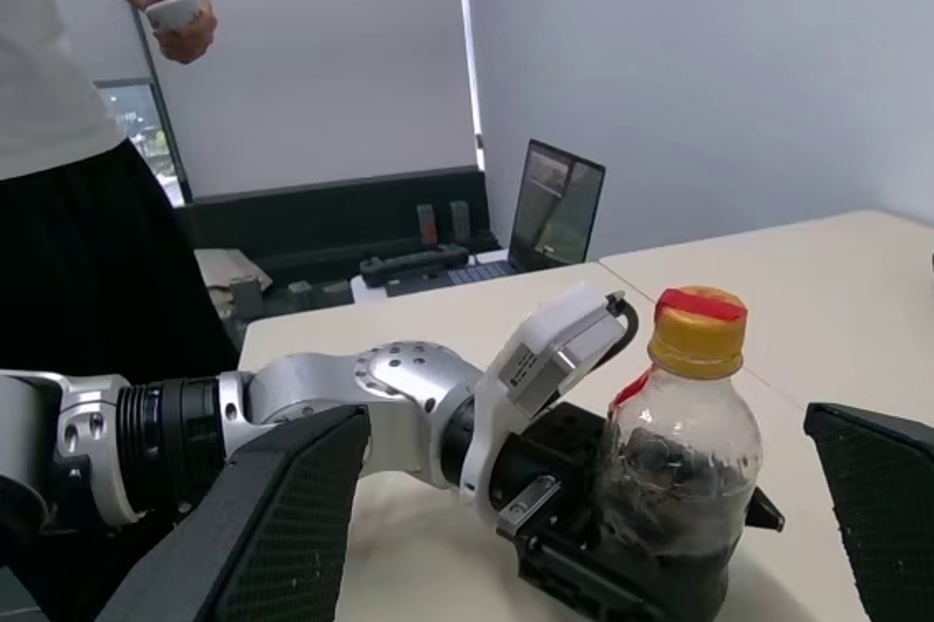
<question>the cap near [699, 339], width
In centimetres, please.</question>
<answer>Best guess: 2.9 cm.</answer>
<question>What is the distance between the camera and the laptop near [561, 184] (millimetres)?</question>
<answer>Its depth is about 942 mm.</answer>
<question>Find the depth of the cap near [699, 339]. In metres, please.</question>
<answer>Around 0.214 m.</answer>
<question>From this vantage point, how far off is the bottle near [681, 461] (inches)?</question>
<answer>Maybe 9.0 in.</answer>
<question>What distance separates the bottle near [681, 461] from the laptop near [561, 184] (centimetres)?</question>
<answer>approx 77.4 cm</answer>
